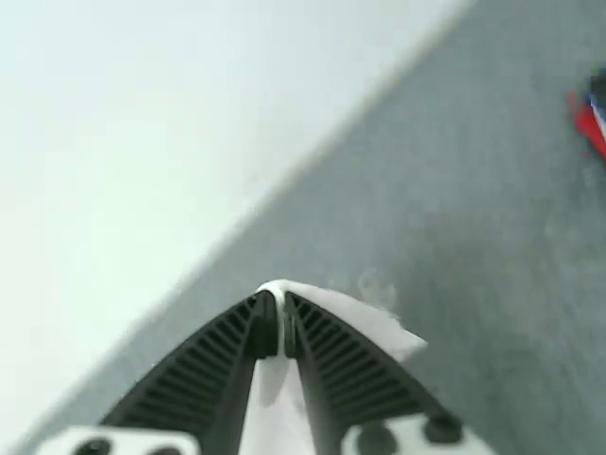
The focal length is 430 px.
Prompt: From the camera's point of view, which is nearer: the grey carpeted table at 492,238 or pixel 548,37? Reply in plain English.
Response: The grey carpeted table at 492,238 is nearer.

Prompt: From the camera's point of view, which is nearer: pixel 345,419 or pixel 548,236? Reply in plain English.
Response: Pixel 345,419 is nearer.

Prompt: From the camera's point of view, which is nearer: pixel 571,58 or pixel 386,45? Reply in plain English.
Response: Pixel 571,58 is nearer.

Prompt: Next, the distance between the grey carpeted table at 492,238 and pixel 571,58. Reply in plain English.
Response: I'd say 8.9 in.

Prompt: distance pixel 548,37 and pixel 548,236
Reply in plain English.
Response: That's roughly 10.1 in.

Prompt: what is distance of pixel 169,268 to the camera
Reply in plain English.
Response: Somewhere near 20.4 in.

